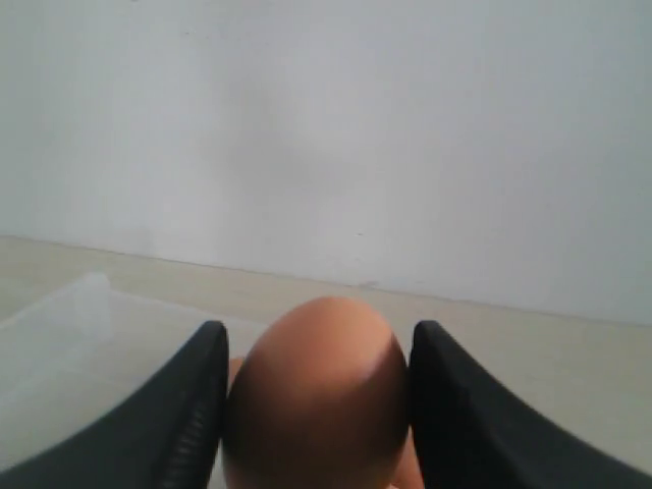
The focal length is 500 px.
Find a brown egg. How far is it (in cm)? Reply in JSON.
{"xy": [318, 404], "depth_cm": 9.5}
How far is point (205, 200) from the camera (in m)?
0.61
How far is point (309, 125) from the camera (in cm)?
52.9
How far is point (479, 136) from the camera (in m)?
0.47
